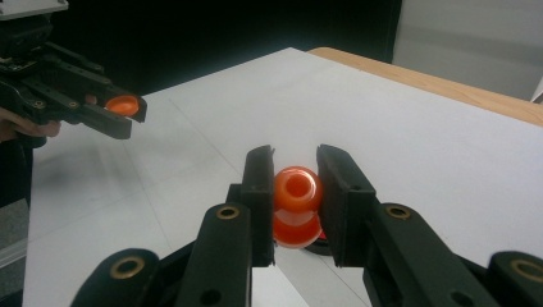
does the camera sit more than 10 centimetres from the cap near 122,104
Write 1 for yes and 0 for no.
1
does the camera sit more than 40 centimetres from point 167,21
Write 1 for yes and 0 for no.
1
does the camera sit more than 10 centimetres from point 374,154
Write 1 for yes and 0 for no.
1
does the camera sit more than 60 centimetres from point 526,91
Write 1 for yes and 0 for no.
1
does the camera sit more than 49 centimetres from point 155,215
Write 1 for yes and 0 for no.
0
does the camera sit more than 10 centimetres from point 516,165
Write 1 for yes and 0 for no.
1
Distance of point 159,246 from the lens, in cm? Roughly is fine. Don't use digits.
twenty-four centimetres
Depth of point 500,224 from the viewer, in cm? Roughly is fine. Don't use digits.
twenty-two centimetres
